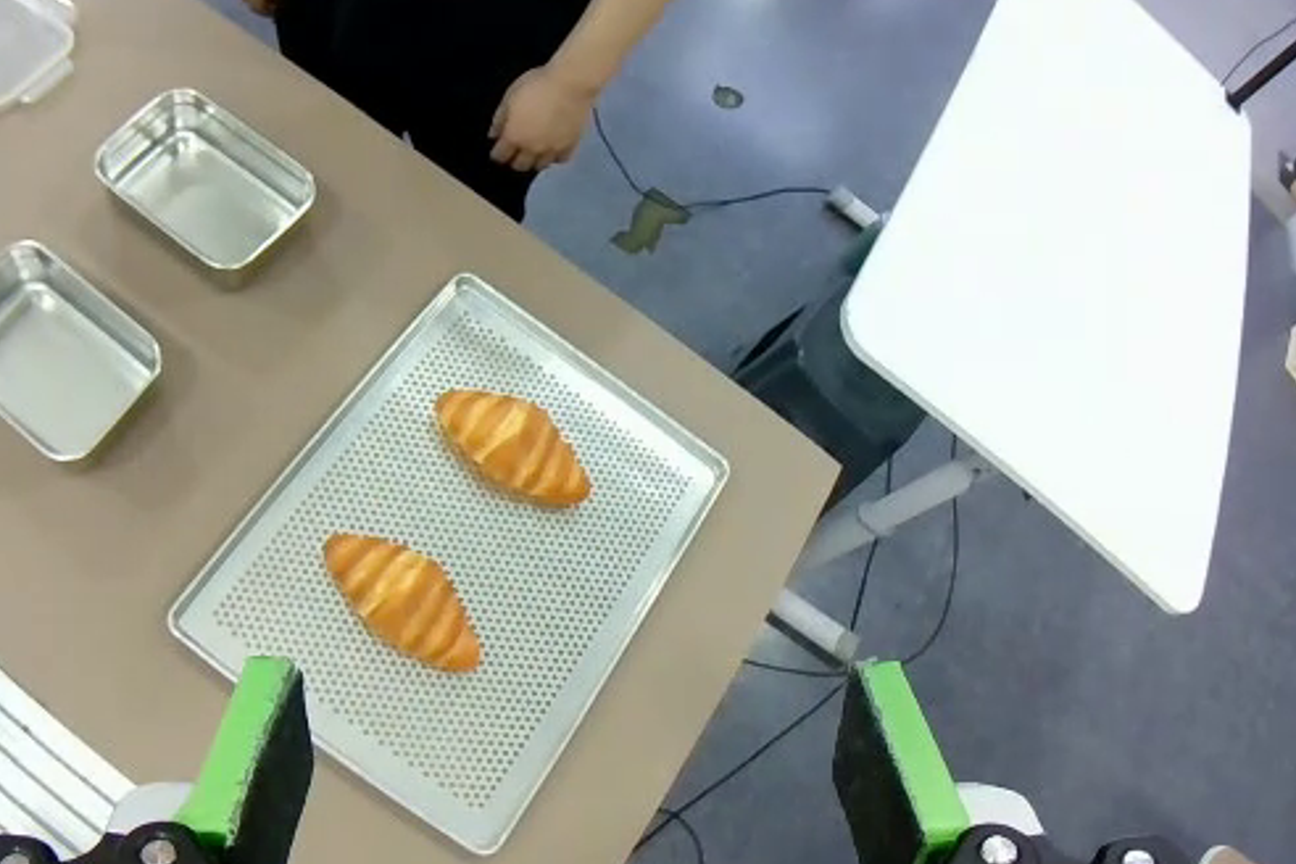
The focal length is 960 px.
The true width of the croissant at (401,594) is 7.0 cm.
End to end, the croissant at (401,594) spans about 13.8 cm.
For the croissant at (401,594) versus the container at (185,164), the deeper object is the container.
